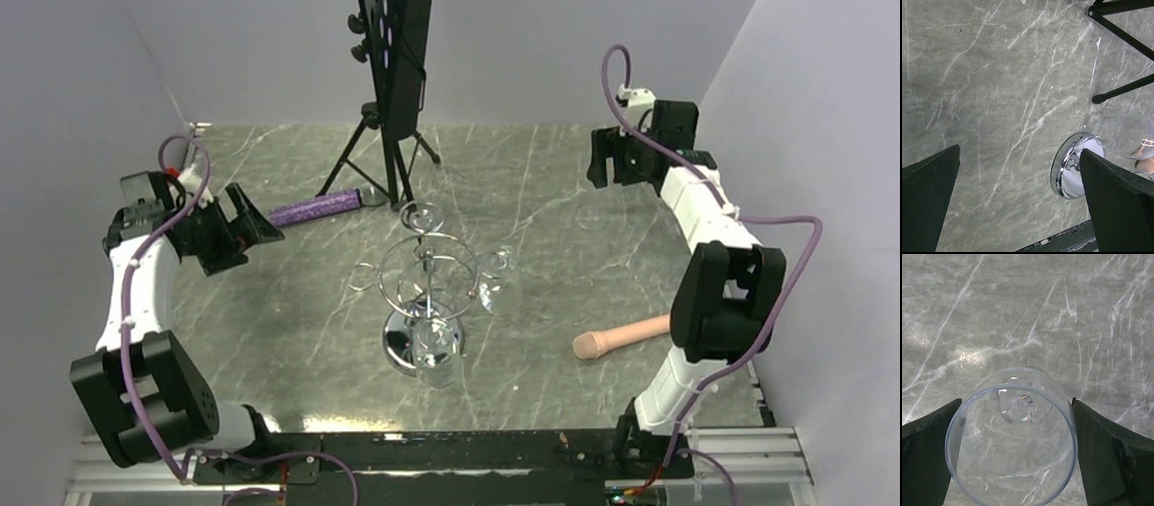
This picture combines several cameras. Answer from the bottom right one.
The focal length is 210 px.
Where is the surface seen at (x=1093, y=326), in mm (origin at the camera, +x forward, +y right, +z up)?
(294, 93, 77)

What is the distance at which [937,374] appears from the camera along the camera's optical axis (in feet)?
0.98

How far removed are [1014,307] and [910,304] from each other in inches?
6.10

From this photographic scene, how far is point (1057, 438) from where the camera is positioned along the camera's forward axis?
0.28 m

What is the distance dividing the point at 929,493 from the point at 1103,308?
0.29 meters

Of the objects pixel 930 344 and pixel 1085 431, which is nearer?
pixel 1085 431

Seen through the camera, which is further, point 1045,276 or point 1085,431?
point 1045,276

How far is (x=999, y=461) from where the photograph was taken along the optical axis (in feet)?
0.96

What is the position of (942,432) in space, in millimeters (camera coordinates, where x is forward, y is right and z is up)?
(107, -45, -28)

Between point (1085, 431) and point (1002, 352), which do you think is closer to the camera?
point (1085, 431)

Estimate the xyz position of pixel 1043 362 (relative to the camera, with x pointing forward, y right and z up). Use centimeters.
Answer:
(29.6, 2.2, 2.4)

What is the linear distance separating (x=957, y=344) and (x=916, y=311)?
0.256 ft

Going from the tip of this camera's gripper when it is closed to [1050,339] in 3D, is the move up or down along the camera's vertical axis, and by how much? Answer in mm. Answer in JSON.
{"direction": "up", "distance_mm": 75}

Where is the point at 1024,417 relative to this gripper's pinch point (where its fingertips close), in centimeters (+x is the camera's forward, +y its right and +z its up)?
(13.1, 0.3, -3.3)

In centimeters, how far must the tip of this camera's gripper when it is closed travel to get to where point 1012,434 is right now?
15.6

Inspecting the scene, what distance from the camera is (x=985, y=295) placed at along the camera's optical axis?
0.972 feet

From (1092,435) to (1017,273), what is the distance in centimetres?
27.0

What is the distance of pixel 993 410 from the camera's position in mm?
283

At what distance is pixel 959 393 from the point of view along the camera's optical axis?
299 millimetres

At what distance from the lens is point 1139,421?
294mm

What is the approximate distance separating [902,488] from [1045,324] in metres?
0.26

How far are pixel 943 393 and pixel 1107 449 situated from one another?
0.873ft

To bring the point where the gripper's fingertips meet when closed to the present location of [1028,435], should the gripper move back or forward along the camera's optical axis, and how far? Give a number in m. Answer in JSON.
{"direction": "forward", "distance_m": 0.143}

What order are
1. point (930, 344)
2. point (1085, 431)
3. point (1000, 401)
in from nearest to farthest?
point (1085, 431) < point (1000, 401) < point (930, 344)

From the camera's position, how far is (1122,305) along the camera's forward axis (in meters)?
0.29

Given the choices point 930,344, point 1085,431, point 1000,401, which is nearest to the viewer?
point 1085,431

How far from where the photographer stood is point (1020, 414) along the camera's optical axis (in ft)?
0.91
